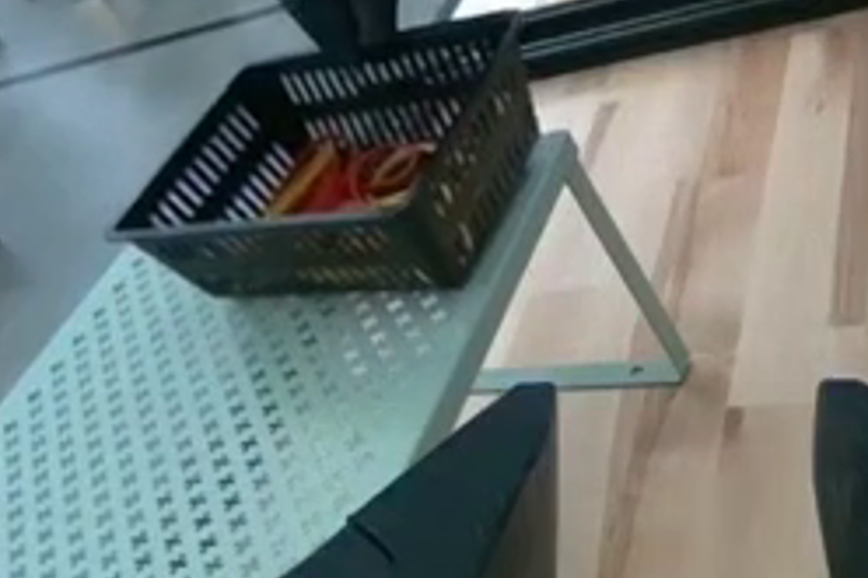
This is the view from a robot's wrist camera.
**In this picture, how far from the camera is the small black slotted basket? No need to be exact.**
That's 472 mm.

**How long is the small black slotted basket from one end to the other? No need to be exact.**
I'd guess 172 mm.

